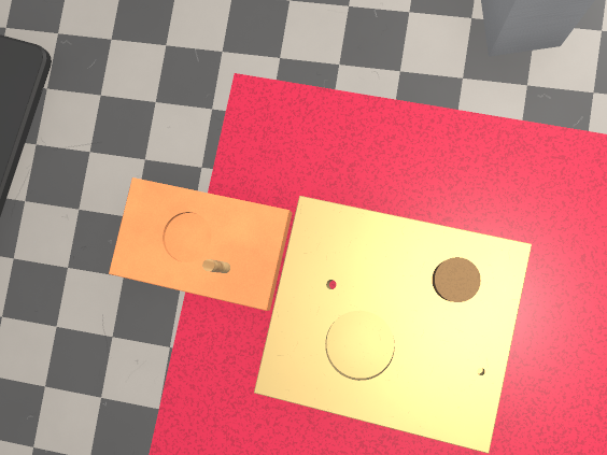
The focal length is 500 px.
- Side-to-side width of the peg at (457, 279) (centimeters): 2.4
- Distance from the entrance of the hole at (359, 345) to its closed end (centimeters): 0.7
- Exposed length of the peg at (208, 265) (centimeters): 3.0
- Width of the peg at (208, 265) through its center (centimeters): 0.7
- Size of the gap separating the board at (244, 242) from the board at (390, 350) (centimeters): 0.5
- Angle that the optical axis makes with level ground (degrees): 79
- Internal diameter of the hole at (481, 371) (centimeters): 0.4
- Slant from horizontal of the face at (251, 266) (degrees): 0
